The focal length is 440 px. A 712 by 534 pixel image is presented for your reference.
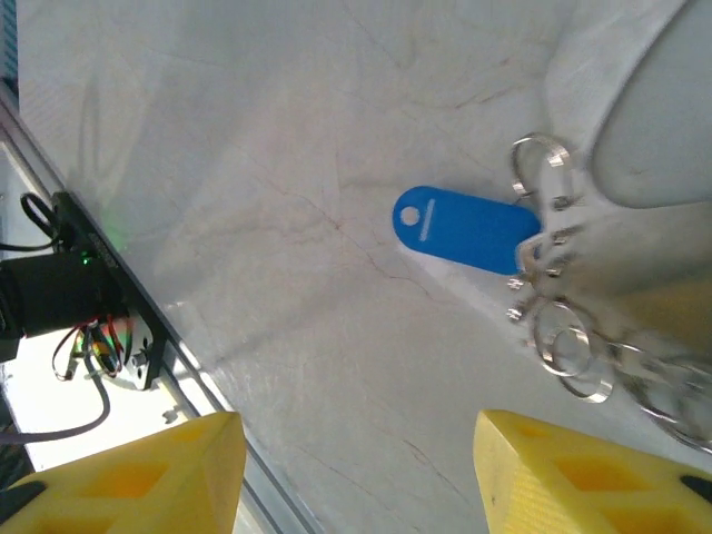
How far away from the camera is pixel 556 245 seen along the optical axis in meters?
0.131

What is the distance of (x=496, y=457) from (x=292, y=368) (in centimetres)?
16.1

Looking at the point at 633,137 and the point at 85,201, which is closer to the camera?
the point at 633,137

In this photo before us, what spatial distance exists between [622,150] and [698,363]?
59mm

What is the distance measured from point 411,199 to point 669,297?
0.256ft

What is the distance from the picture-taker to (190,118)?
0.246 m

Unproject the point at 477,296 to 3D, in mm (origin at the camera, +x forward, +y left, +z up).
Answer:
(151, -44, -10)

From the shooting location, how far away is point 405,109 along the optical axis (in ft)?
0.513

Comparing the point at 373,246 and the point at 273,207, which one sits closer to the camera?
the point at 373,246

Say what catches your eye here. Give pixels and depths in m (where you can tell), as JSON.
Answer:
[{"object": "blue tag", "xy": [466, 231], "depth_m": 0.139}, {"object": "chain", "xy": [551, 324]}]

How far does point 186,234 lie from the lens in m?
0.271

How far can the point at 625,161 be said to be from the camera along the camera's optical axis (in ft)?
0.380

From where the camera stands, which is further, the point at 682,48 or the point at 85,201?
the point at 85,201

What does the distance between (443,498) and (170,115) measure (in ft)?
0.818

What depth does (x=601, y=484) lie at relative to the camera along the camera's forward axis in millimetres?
70

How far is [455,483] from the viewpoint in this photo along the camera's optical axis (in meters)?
0.171

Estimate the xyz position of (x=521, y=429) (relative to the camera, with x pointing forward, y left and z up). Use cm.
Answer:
(7.9, -3.1, -3.0)

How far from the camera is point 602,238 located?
123mm
